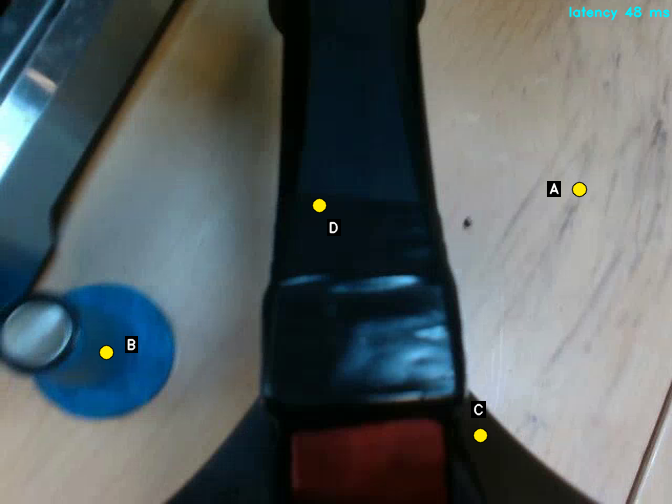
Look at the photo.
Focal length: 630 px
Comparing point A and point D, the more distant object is point A.
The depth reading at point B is 203 millimeters.
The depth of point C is 88 millimeters.
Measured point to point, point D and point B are 140 millimeters apart.
